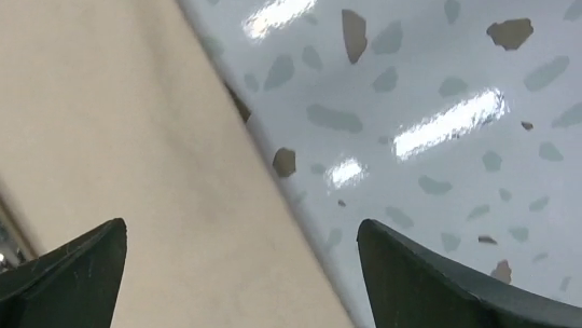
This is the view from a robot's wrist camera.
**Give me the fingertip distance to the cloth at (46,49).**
Roughly 18.8 cm.

